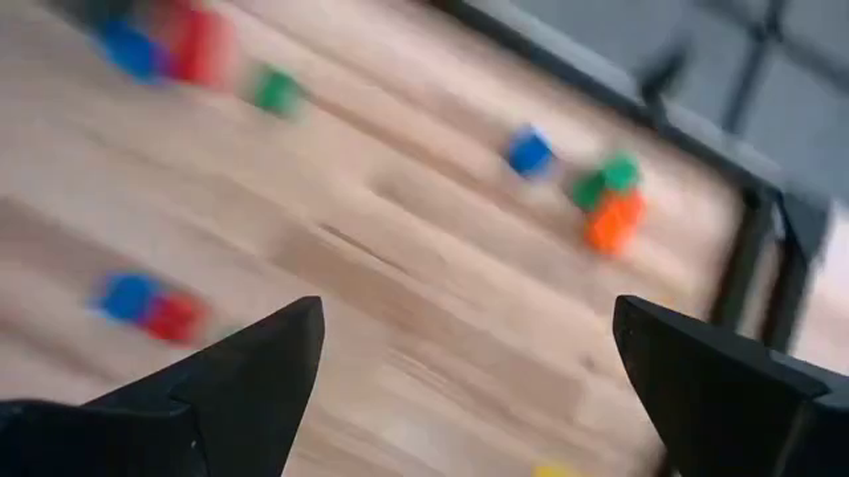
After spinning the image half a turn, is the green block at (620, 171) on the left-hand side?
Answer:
Yes.
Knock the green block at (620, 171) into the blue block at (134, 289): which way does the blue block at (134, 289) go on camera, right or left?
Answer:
Left.
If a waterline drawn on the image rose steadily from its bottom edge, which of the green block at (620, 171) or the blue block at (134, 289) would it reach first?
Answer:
The blue block.
